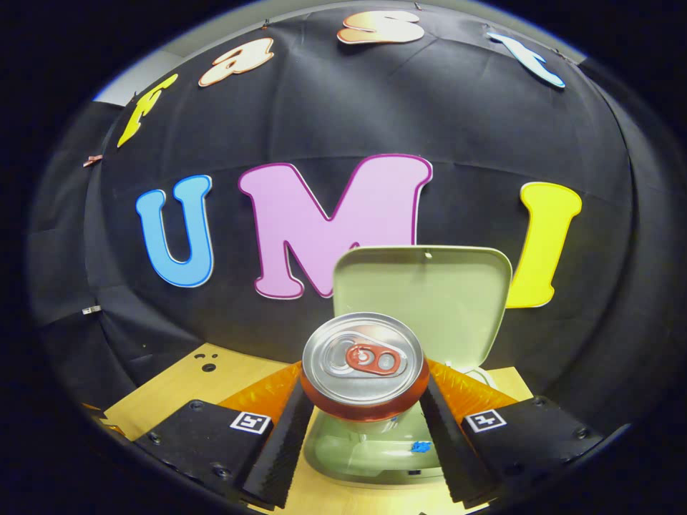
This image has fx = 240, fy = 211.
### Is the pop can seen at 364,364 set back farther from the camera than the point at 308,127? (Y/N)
N

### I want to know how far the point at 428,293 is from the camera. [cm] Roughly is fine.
approx. 21 cm

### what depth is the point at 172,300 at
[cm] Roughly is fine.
approx. 58 cm

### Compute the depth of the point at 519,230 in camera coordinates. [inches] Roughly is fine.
approx. 13 in

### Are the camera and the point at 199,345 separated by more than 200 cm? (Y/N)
N

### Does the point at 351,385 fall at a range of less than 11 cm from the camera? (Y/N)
Y

